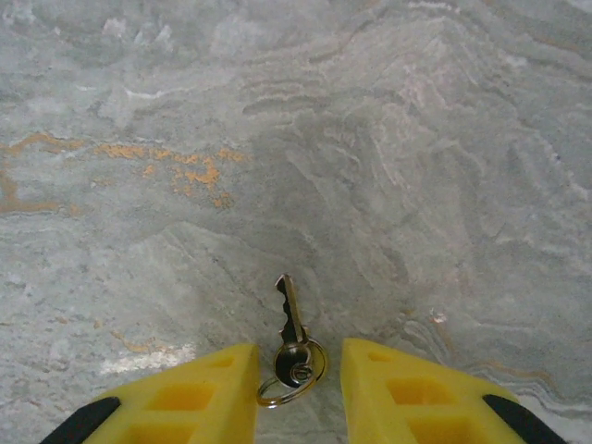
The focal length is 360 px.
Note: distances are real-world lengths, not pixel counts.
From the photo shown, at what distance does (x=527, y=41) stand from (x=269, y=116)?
0.060 m

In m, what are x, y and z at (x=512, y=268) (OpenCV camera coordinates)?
(0.053, 0.011, 0.089)

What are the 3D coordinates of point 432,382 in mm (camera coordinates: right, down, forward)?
(27, 32, 71)

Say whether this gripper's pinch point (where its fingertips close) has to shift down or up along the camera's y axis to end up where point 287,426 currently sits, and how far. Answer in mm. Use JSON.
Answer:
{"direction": "down", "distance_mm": 20}

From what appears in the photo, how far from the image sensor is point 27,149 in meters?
0.088

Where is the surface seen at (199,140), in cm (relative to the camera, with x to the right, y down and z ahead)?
(-2.3, -2.0, 8.6)

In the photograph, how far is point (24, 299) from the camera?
0.310ft

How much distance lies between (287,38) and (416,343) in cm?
8.1

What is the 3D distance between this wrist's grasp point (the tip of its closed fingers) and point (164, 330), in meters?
0.037

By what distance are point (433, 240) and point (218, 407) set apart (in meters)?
0.060

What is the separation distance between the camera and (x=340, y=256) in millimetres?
90

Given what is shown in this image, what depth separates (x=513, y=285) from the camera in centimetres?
8.9

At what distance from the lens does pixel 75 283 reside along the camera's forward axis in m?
0.093

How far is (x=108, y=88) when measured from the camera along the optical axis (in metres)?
0.085

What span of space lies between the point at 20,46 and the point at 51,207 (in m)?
0.038

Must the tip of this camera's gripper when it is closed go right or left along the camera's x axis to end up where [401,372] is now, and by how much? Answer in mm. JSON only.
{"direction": "right", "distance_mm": 20}

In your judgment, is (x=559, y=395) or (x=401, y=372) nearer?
(x=401, y=372)

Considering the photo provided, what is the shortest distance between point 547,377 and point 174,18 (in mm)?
128

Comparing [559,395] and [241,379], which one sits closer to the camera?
[241,379]

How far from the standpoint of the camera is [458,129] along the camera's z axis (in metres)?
0.084

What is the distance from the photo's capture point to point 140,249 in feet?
0.299

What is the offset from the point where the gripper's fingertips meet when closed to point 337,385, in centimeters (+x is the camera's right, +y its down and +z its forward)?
(1.0, 0.8, 0.2)

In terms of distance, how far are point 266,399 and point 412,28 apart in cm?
9.8

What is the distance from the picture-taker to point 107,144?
0.286 ft
